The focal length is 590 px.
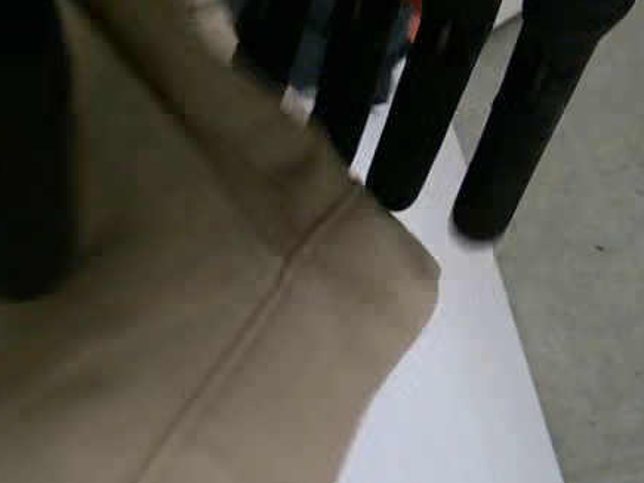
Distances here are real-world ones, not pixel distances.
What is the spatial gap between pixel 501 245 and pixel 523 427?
23.5 centimetres

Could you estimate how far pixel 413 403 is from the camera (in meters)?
0.359

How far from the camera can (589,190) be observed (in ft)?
2.085

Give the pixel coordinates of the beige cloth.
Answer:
[176, 369]

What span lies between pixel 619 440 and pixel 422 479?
0.909ft

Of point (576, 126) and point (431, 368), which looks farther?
point (576, 126)

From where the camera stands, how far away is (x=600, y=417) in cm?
53.2

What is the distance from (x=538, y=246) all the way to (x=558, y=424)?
0.621 ft

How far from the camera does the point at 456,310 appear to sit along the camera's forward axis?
0.495 m

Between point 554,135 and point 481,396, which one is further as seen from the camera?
point 554,135

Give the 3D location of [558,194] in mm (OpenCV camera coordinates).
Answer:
(255, -50, 655)

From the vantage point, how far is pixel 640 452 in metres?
0.501

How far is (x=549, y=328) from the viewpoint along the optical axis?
596mm

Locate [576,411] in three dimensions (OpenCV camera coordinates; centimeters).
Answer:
(23.3, 15.6, 54.5)

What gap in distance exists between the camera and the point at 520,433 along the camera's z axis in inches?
19.16

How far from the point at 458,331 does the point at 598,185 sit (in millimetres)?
268

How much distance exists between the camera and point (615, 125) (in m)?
0.650
